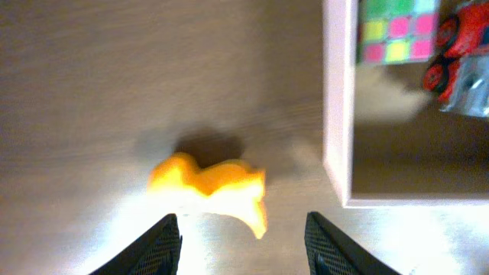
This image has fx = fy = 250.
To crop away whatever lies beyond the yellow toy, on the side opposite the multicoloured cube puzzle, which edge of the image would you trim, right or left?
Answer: left
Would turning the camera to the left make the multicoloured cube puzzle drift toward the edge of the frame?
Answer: yes
